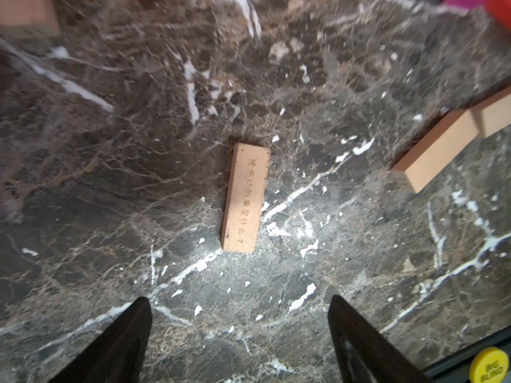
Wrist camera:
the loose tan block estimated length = 3.0 inches.
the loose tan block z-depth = 6.2 inches.
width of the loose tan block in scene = 1.1 inches.
